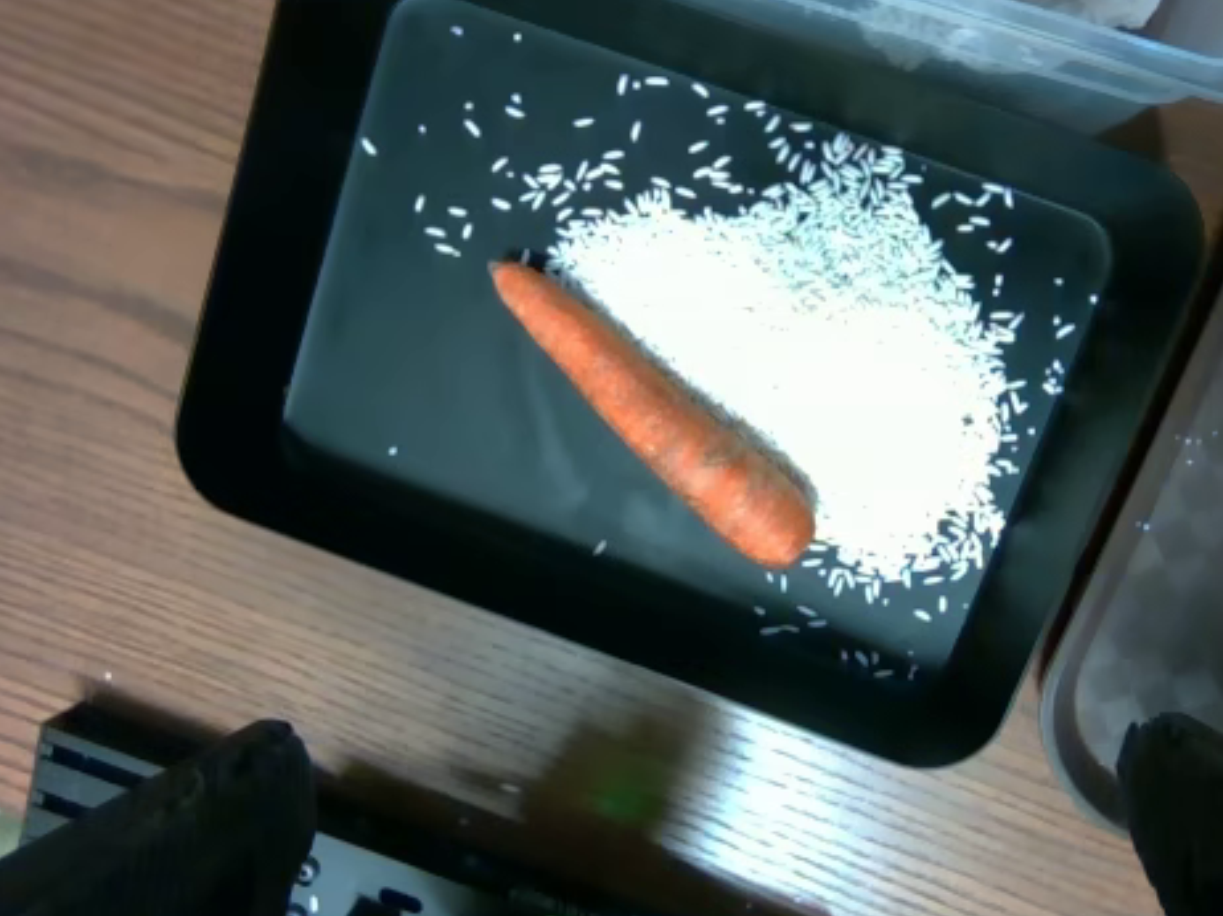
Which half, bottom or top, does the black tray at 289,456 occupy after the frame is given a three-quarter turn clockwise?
Bottom.
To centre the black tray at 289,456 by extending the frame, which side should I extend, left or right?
Left.
